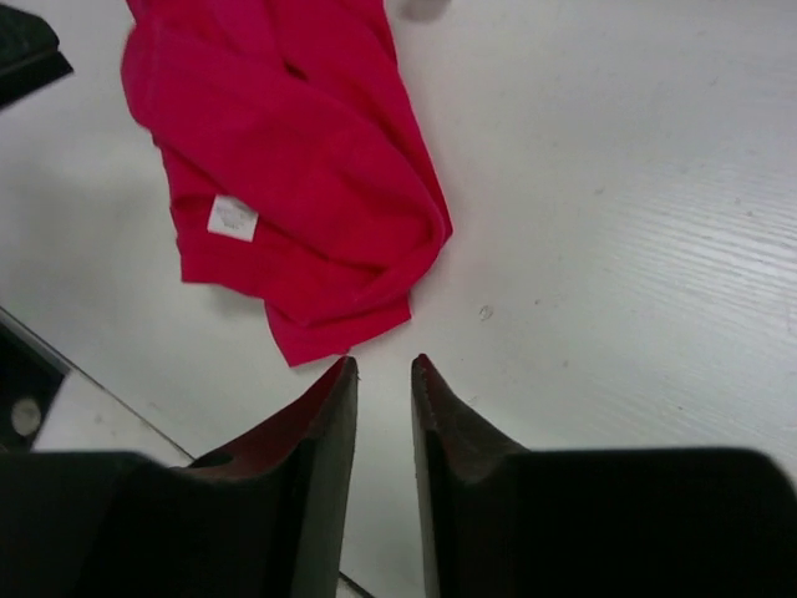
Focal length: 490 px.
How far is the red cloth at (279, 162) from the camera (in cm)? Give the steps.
Real size ~ 13.8 cm
Endpoints: (171, 196), (415, 120)
Apparent size = sqrt((415 - 171)**2 + (196 - 120)**2) = 256 px
Depth = focal length * real size / apparent size = 490 * 13.8 / 256 = 26.4 cm
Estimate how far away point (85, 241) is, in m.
0.396
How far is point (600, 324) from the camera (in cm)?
23.6
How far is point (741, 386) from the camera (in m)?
0.210
